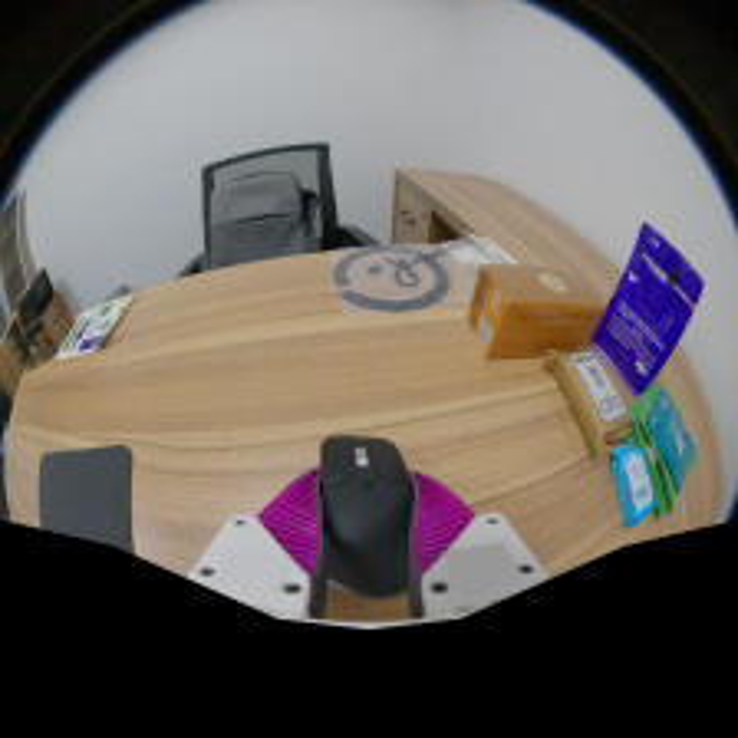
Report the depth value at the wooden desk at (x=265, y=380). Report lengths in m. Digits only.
0.264
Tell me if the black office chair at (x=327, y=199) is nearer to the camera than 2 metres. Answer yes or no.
yes
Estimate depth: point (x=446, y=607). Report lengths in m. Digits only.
0.054
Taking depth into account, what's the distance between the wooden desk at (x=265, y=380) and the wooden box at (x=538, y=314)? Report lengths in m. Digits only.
0.271
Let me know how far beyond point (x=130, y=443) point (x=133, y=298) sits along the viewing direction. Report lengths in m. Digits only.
0.165
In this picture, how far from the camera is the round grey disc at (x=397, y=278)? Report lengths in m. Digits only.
0.377
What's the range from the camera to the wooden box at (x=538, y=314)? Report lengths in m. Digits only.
0.241
